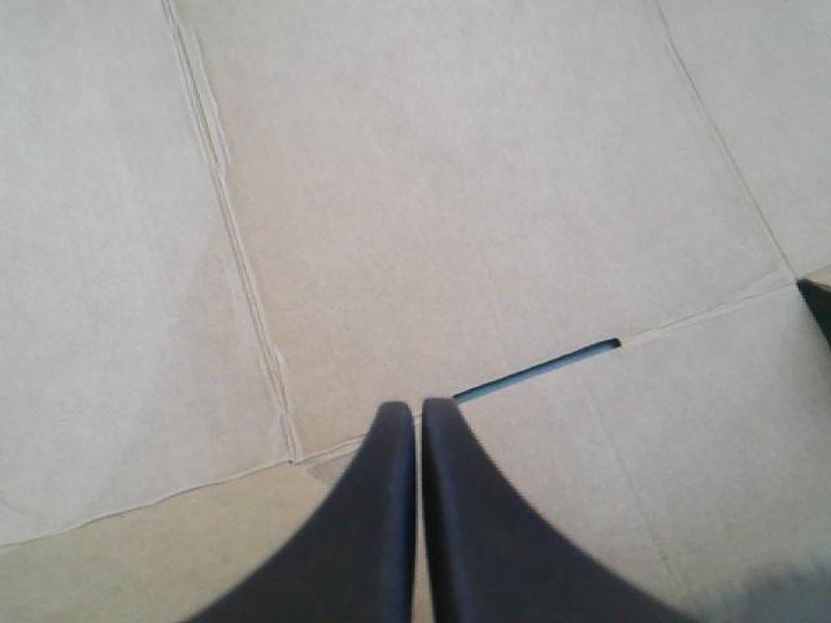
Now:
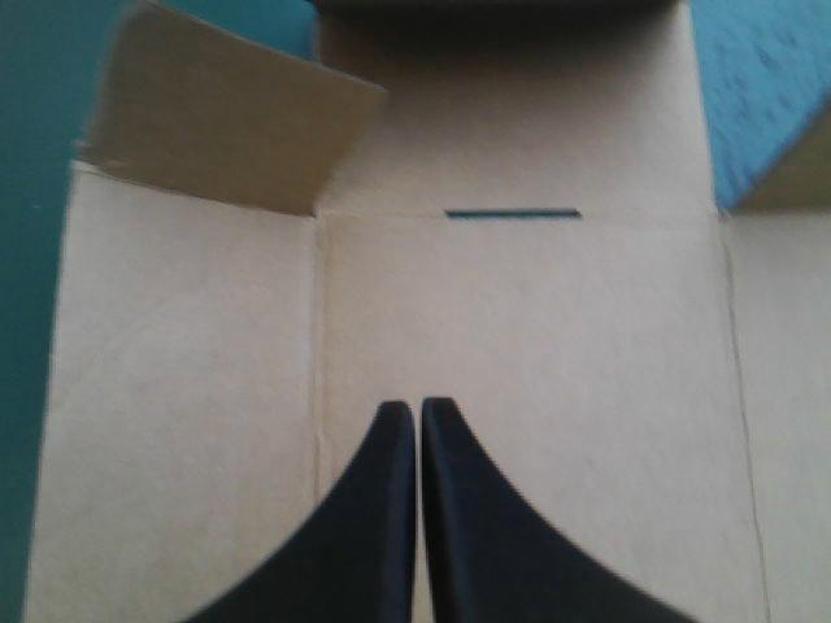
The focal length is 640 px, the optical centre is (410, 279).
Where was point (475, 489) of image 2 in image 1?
on the gripper
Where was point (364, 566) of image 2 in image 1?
on the gripper
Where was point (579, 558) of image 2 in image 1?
on the gripper
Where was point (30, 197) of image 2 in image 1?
out of view
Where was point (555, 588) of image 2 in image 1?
on the gripper
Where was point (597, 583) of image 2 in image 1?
on the gripper
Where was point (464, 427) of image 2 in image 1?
on the gripper
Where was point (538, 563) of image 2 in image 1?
on the gripper
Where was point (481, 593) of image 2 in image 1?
on the gripper
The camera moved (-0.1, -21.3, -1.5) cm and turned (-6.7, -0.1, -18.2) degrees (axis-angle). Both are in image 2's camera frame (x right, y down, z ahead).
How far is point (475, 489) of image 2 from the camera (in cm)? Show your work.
In image 1: it moves with the camera, so can't triangulate
Estimated depth ≈ 8.4 cm
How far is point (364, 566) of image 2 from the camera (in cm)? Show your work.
In image 1: it moves with the camera, so can't triangulate
Estimated depth ≈ 6.8 cm
